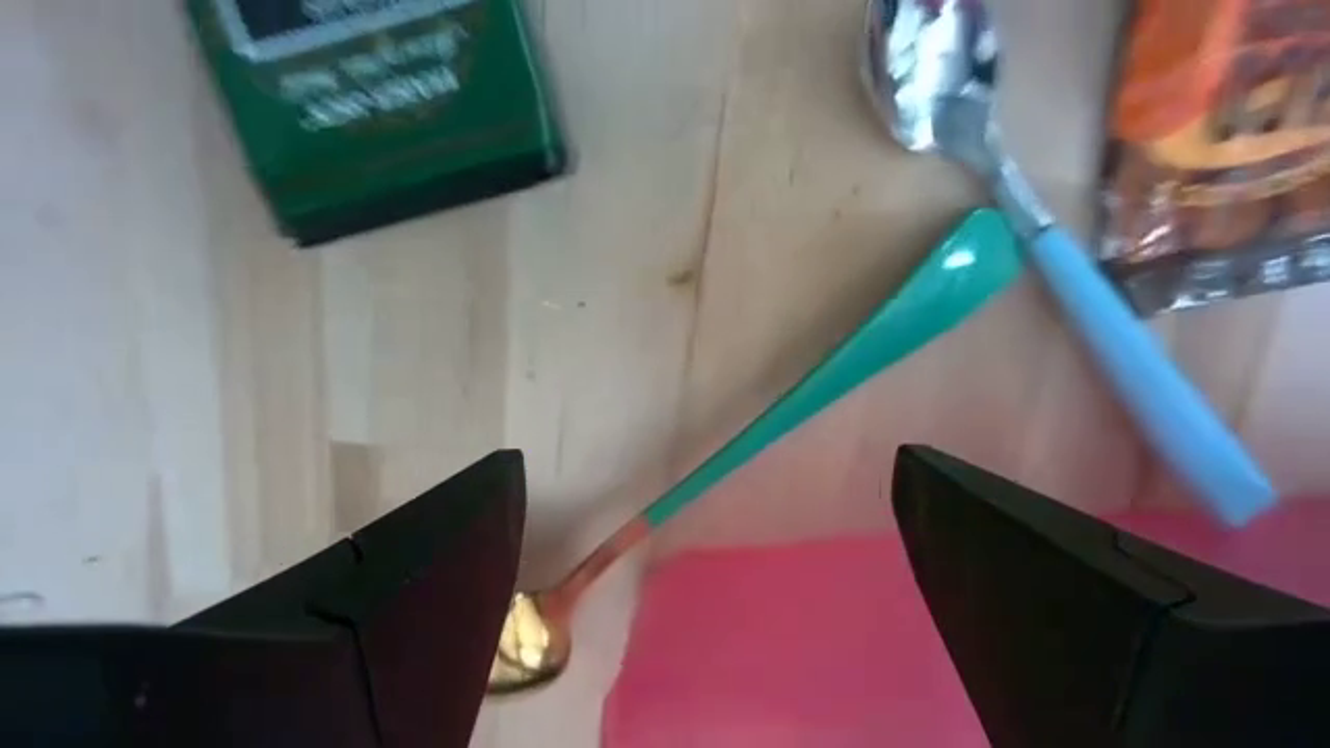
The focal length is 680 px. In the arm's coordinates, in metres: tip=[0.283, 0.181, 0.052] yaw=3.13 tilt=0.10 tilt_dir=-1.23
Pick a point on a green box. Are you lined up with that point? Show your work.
Green box: at (375, 94)
Spot straight below the gripper: (713, 381)
Offset right in the picture ≈ -0.063 m
Offset up in the picture ≈ 0.062 m
Picture right, in the arm's axes = (cos(yaw), sin(yaw)) = (cos(3.13), sin(3.13)) = (-1.000, 0.012)
Picture up, in the arm's axes = (-sin(yaw), cos(yaw)) = (-0.012, -1.000)
Move = offset right × picture right + offset up × picture up = -0.063 × (-1.000, 0.012) + 0.062 × (-0.012, -1.000) = (0.062, -0.063) m
New position = tip + move = (0.283, 0.181) + (0.062, -0.063) = (0.345, 0.118) m
Length of the move = √(0.062² + (-0.063)²) = 0.088 m
Lined up (within 0.02 m)? 0.088 ≥ 0.02, so no
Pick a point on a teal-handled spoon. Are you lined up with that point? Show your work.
Teal-handled spoon: at (834, 385)
Spot straight below the gripper: (713, 381)
Offset right in the picture ≈ 0.028 m
Offset up in the picture ≈ 0.002 m
Picture right, in the arm's axes = (cos(yaw), sin(yaw)) = (cos(3.13), sin(3.13)) = (-1.000, 0.012)
Picture up, in the arm's axes = (-sin(yaw), cos(yaw)) = (-0.012, -1.000)
Move = offset right × picture right + offset up × picture up = 0.028 × (-1.000, 0.012) + 0.002 × (-0.012, -1.000) = (-0.028, -0.002) m
New position = tip + move = (0.283, 0.181) + (-0.028, -0.002) = (0.255, 0.179) m
Length of the move = √((-0.028)² + (-0.002)²) = 0.028 m
Lined up (within 0.02 m)? 0.028 ≥ 0.02, so no
